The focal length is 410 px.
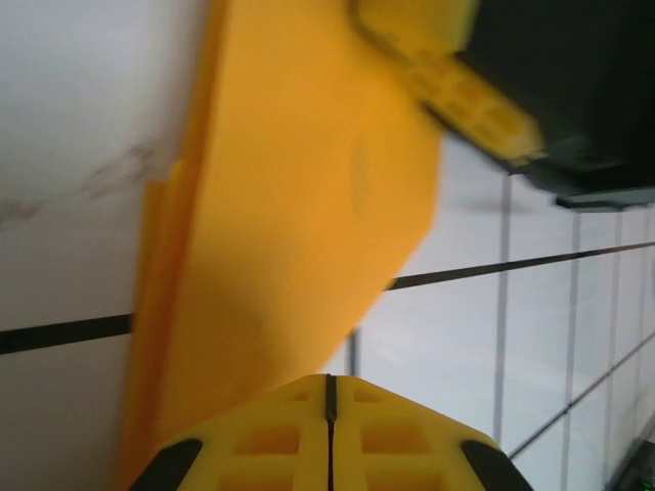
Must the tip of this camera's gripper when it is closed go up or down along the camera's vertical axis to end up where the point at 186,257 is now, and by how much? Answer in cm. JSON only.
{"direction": "up", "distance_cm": 3.2}

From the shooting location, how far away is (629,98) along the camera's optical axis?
8.9 centimetres

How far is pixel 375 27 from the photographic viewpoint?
0.107m

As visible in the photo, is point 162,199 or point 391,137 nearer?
point 162,199

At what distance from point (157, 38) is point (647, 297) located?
0.490m

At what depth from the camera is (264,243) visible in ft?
0.329

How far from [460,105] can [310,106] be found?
0.140 feet

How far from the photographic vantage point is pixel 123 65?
0.255 feet

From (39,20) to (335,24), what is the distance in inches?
2.76

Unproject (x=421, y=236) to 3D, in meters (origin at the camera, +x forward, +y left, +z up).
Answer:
(0.142, -0.034, 0.004)

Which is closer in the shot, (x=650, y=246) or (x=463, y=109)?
(x=463, y=109)

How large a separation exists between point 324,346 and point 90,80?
0.277 ft

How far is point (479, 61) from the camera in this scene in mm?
89

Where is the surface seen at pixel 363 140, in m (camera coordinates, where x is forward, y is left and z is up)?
(0.122, -0.012, 0.032)

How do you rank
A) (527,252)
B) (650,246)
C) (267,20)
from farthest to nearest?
1. (650,246)
2. (527,252)
3. (267,20)

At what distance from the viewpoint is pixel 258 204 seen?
98 mm

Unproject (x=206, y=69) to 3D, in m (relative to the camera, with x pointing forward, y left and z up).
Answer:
(0.088, 0.026, 0.039)

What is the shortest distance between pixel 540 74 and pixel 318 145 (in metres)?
0.055

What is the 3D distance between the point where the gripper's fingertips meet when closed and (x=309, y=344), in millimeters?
21

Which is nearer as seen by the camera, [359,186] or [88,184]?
[88,184]

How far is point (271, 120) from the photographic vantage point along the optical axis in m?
0.099

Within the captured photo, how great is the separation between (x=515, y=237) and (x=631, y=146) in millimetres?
109

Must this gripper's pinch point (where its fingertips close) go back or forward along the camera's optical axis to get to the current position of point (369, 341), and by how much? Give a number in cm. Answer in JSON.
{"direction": "forward", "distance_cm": 3.6}

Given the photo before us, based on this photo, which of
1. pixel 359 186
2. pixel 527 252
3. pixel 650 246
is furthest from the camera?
pixel 650 246

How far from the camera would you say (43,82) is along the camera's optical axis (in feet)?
0.228

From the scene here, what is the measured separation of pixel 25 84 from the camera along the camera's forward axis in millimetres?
68

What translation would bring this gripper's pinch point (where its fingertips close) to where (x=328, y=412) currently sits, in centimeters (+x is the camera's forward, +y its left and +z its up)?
(-2.1, 0.1, 0.4)
